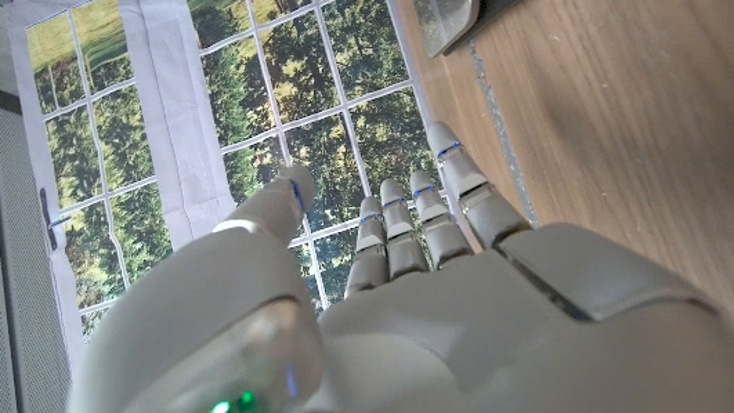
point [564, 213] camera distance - 0.206 metres.
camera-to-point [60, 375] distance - 1.143 metres.
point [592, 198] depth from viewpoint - 0.174 metres.
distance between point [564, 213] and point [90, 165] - 0.852 metres.
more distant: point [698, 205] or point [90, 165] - Point [90, 165].
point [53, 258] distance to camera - 0.669 metres.
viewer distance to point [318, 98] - 0.593 metres.
